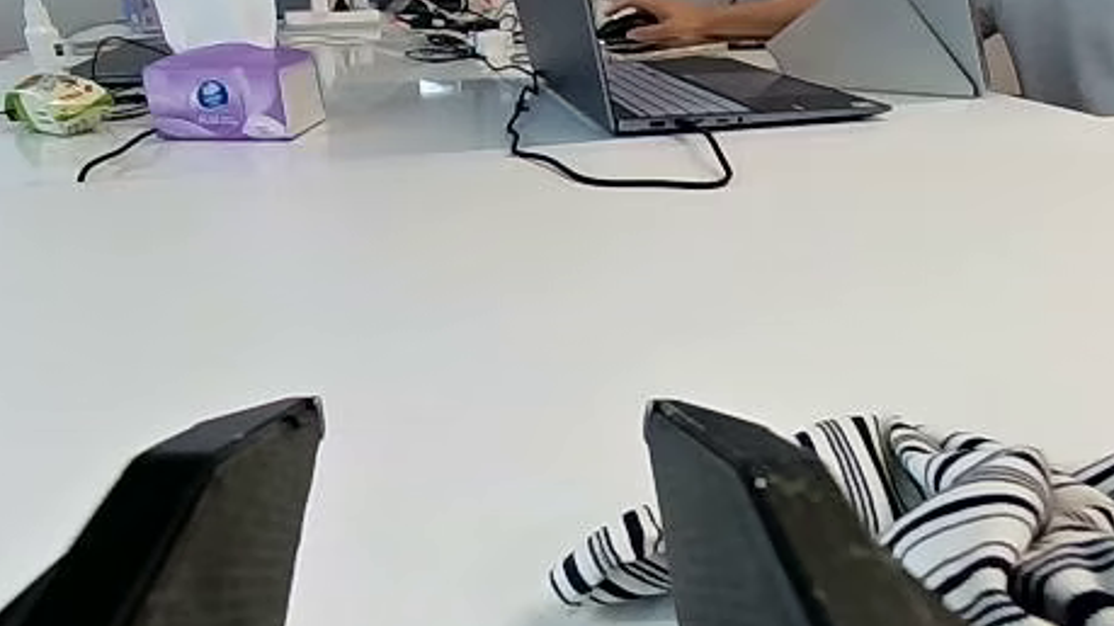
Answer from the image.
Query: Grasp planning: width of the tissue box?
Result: ~7.3 cm.
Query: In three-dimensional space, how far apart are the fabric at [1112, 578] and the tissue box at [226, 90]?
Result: ~62.4 cm.
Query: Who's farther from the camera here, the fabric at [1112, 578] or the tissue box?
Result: The tissue box.
